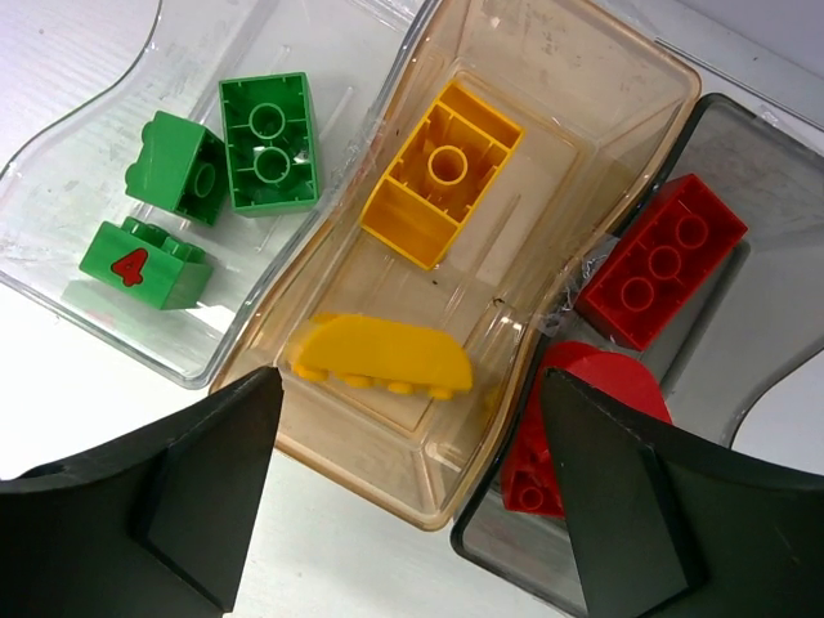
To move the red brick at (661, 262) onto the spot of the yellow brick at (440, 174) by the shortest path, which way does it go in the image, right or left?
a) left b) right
a)
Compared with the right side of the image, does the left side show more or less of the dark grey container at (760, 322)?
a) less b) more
a)
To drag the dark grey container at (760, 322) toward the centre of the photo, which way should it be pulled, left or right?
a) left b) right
a)
